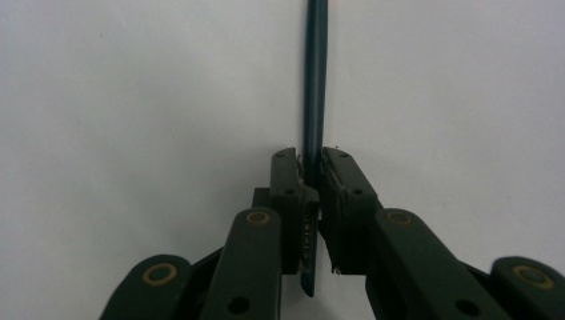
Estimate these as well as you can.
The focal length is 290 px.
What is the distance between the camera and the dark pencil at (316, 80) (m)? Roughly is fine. 0.11
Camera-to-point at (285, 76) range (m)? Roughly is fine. 0.11
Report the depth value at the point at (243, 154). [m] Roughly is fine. 0.11
